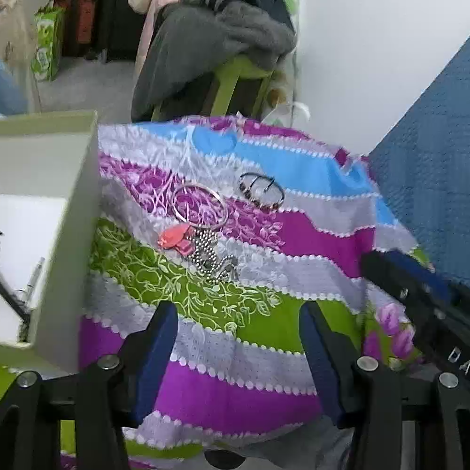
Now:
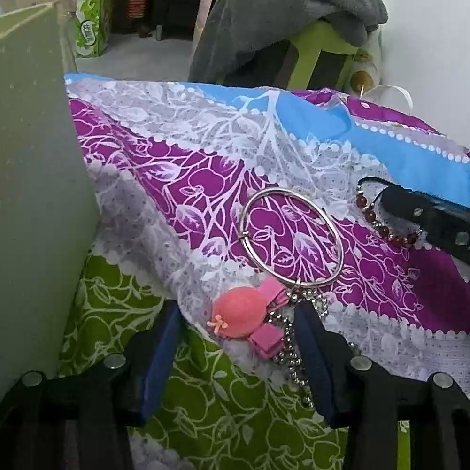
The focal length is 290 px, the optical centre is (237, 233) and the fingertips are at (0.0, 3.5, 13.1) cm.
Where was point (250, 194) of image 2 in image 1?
[176, 187]
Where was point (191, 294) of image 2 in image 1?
[148, 230]
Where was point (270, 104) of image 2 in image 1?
[188, 135]
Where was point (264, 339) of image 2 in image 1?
[182, 245]
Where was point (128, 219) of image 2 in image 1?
[116, 199]
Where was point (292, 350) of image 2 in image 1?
[197, 255]
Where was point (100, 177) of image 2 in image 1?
[103, 180]
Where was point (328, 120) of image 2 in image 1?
[223, 142]
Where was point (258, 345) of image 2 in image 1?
[180, 249]
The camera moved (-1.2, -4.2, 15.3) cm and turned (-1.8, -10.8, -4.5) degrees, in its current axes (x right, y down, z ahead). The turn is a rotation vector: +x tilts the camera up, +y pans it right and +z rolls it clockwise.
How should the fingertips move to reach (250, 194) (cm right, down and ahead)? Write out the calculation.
Same point in image 1: (176, 187)
Lens distortion: too large to triangulate
Estimated depth ≈ 16.6 cm
Right of the camera = (x − centre x) × depth / focal length = (250 − 237) × 16.6 / 290 = 0.7 cm
Down from the camera = (y − centre y) × depth / focal length = (194 − 233) × 16.6 / 290 = -2.2 cm
Offset = (right, down, depth) − fingertips = (0.7, -2.2, 16.6) − (0.0, 3.5, 13.1) = (0.7, -5.7, 3.5) cm
Would the fingertips close on that exact spot? no
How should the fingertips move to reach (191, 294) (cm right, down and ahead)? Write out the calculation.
Same point in image 1: (148, 230)
Lens distortion: small
Corrected for the turn = (148, 230) rotated by (1.8, 10.8, 4.5) degrees = (206, 217)
Parallax in y = 217 − 294 = -77 px
Pixels from centre = 217 − 233 = -16 px
Depth = (focal length × move down − pixels from centre × move ahead) / parallax = (290 × (-4.2) − (-16) × 15.3) / (-77) = (-1218 − (-244.8)) / (-77) = -973.2 / (-77) = 12.6 cm
Right of the camera = (x − centre x) × depth / focal length = (191 − 237) × 12.6 / 290 = -2.0 cm
Down from the camera = (y − centre y) × depth / focal length = (294 − 233) × 12.6 / 290 = 2.7 cm
Offset = (right, down, depth) − fingertips = (-2.0, 2.7, 12.6) − (0.0, 3.5, 13.1) = (-2.0, -0.8, -0.5) cm
Would the fingertips close on that exact spot? maybe
